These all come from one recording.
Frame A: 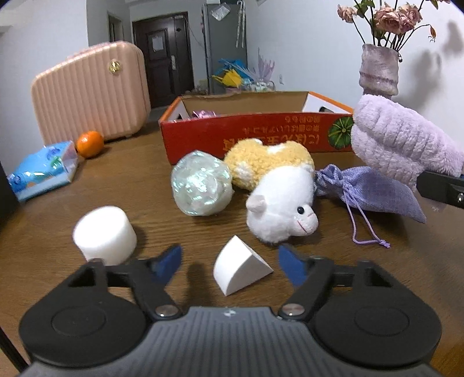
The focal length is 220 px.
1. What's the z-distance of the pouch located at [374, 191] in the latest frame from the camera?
About 190 mm
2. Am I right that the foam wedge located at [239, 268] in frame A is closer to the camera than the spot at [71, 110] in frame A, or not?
Yes
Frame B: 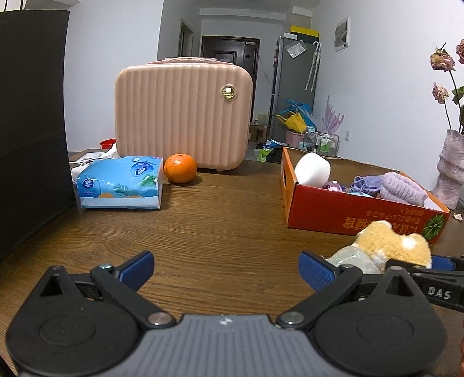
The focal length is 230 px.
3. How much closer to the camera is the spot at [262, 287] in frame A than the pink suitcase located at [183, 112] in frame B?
293 mm
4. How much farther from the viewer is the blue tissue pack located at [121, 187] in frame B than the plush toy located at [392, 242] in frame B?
About 109 mm
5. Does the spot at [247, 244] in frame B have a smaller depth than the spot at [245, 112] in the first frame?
Yes
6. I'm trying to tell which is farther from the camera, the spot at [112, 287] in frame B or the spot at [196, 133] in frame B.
The spot at [196, 133] in frame B
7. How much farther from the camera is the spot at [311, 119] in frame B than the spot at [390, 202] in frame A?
2083 mm
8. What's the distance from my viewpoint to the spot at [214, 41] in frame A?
About 2397 mm
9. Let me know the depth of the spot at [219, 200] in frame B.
About 392 mm
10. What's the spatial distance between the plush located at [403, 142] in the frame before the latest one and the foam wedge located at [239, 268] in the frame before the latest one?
About 142 mm
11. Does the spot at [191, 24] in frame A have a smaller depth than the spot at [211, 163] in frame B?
No
